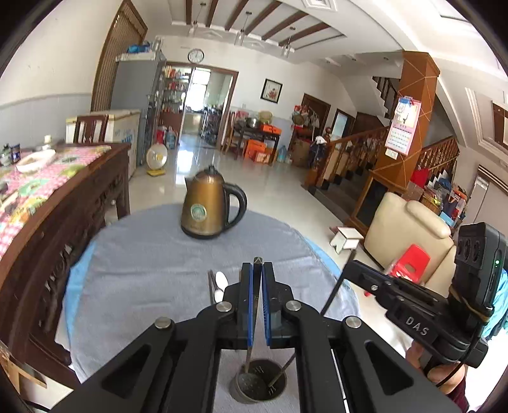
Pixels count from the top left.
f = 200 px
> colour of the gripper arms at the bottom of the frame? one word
Black
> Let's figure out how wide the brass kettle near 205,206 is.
0.207 meters.
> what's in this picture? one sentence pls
A robot gripper reaches over a round table with a grey cloth in a large home interior, with a kettle, spoons and a metal cup on the table.
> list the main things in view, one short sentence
A kettle, spoons, a metal cup, a cloth-covered table, a staircase, an armchair, a wall clock and a calendar.
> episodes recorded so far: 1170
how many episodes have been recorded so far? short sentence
1170 episodes have been recorded so far.
